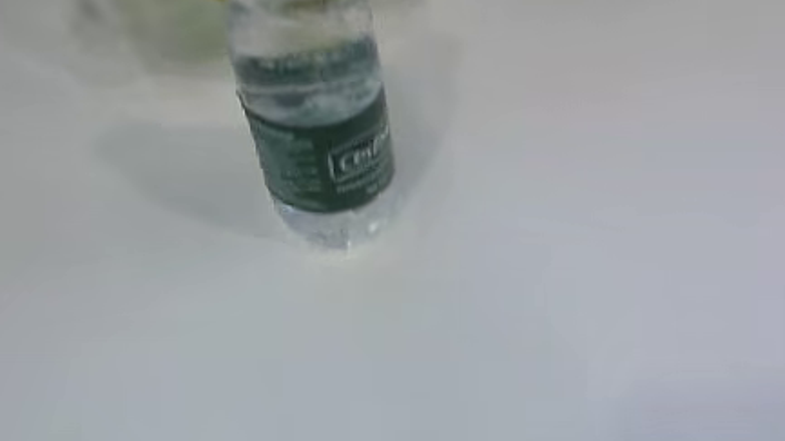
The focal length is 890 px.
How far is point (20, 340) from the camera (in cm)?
39.8
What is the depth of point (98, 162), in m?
0.458
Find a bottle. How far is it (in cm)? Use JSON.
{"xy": [305, 62], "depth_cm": 34.3}
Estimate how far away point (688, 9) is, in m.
0.540
